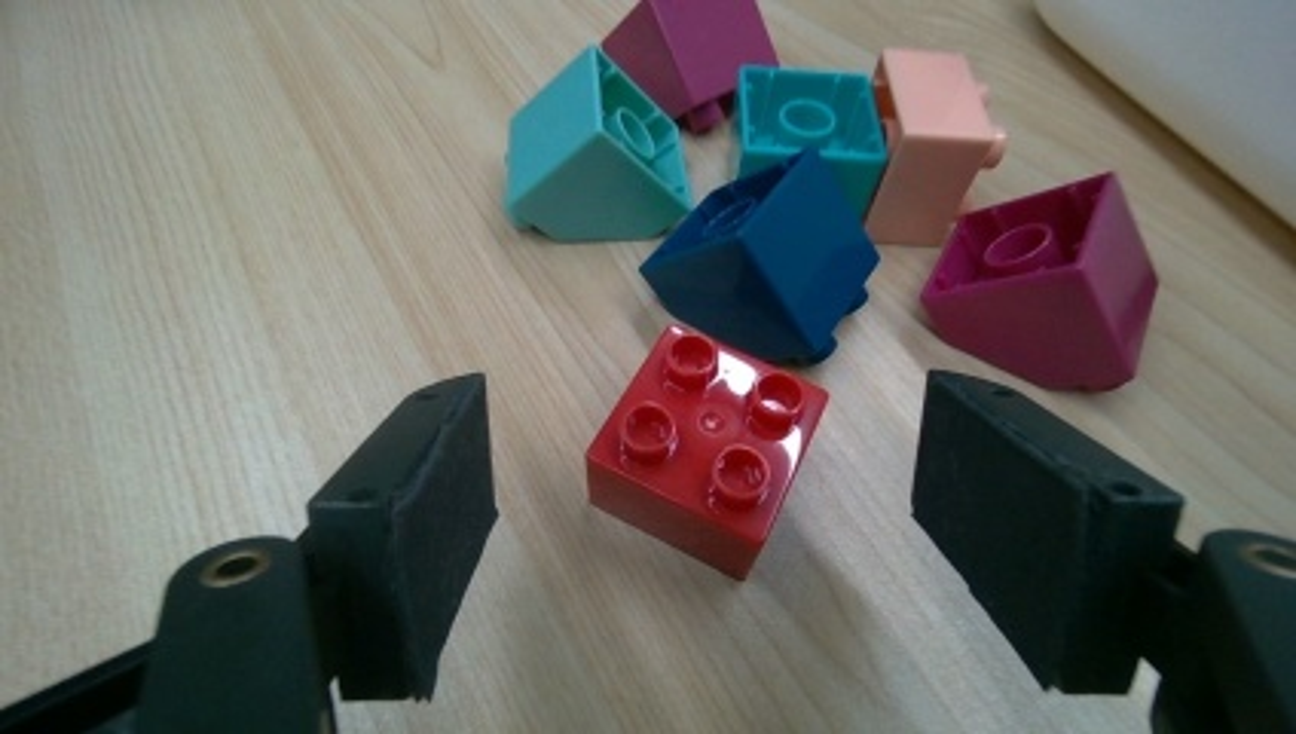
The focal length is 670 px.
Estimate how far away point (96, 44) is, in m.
0.193
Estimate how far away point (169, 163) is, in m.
0.166
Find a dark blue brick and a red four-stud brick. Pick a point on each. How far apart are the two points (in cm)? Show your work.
Dark blue brick: at (765, 267), depth ≈ 12.0 cm
Red four-stud brick: at (704, 444), depth ≈ 10.9 cm
Difference across the image ≈ 3.3 cm
Depth difference = 12.0 − 10.9 = 1.1 cm
Total distance = √(difference across the image² + depth difference²) = √(3.3² + 1.1²) = 3.5 cm
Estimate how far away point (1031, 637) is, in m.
0.073
